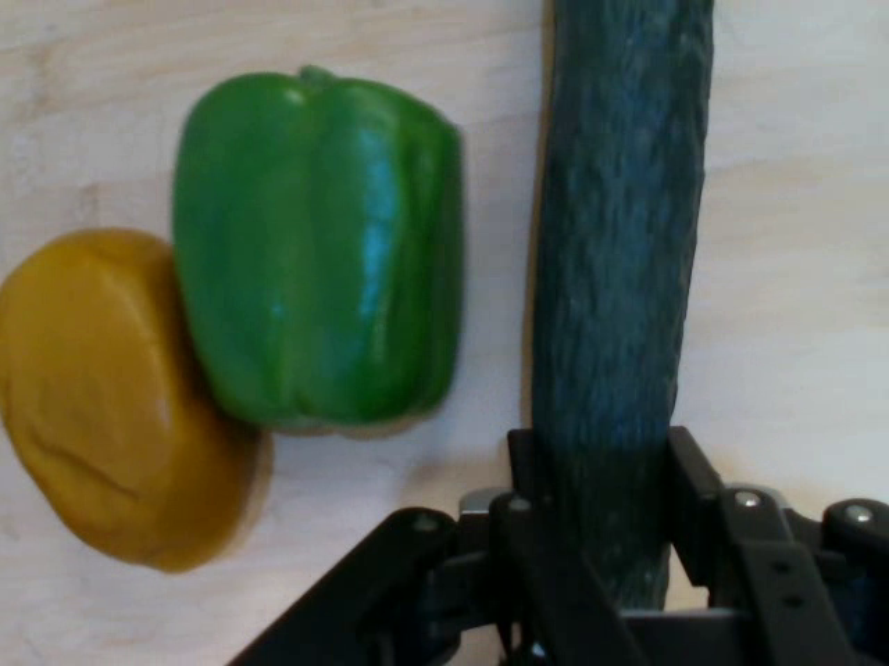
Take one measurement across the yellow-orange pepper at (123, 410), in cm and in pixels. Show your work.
Physical size ≈ 8.2 cm
Edge pixels: (40, 248), (201, 563)
Size in the image = √((201 − 40)² + (563 − 248)²) = 354 px
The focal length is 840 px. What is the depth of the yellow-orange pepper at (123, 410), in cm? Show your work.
Depth = focal length × physical size ÷ size in the image = 840 × 8.2 ÷ 354 = 19.5 cm
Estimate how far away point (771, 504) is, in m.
0.136
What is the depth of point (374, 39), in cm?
24.0
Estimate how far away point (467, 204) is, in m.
0.234
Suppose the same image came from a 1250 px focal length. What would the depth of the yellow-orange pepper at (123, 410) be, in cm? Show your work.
Depth = focal length × physical size ÷ size in the image = 1250 × 8.2 ÷ 354 = 29.0 cm
